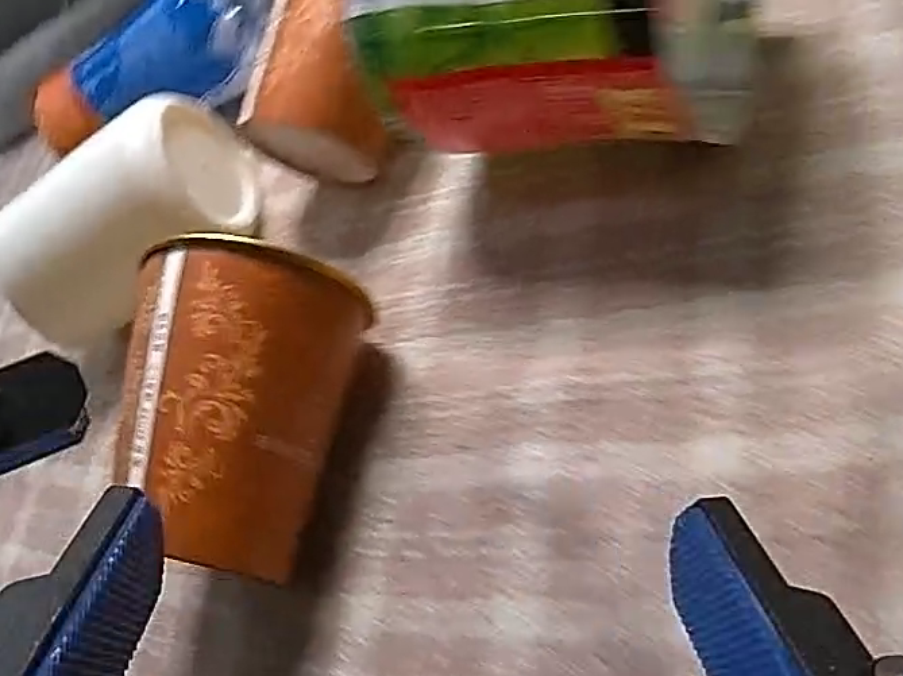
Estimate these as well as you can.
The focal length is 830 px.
Find the true width of the orange cup at pixel <243, 346>. [centimeters] A rough figure will do. Answer: 6
What length does the orange cup at pixel <243, 346> have (centimeters)? A rough figure will do. Answer: 8
